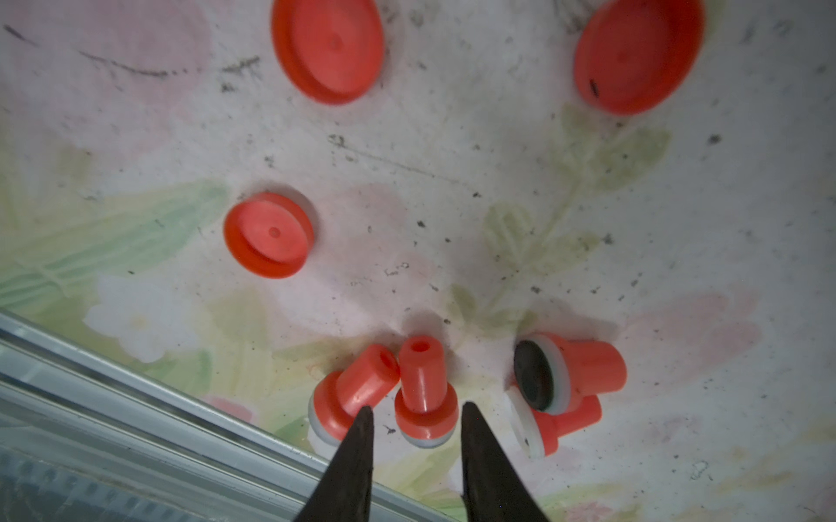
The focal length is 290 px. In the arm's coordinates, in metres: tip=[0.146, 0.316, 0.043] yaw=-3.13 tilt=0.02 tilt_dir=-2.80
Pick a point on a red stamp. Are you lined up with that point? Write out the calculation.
Red stamp: at (422, 388)
Spot straight below the gripper: (415, 384)
Gap right in the image ≈ 0.003 m
Gap up in the image ≈ -0.001 m
Image right, in the arm's axes = (cos(yaw), sin(yaw)) = (cos(-3.13), sin(-3.13)) = (-1.000, -0.012)
Image up, in the arm's axes = (-sin(yaw), cos(yaw)) = (0.012, -1.000)
Move = gap right × image right + gap up × image up = 0.003 × (-1.000, -0.012) + (-0.001) × (0.012, -1.000) = (-0.003, 0.001) m
Goal = tip + move = (0.146, 0.316) + (-0.003, 0.001) = (0.143, 0.317) m
Length of the move = √((-0.003)² + 0.001²) = 0.003 m
Lined up (within 0.02 m)? 0.003 < 0.02, so yes
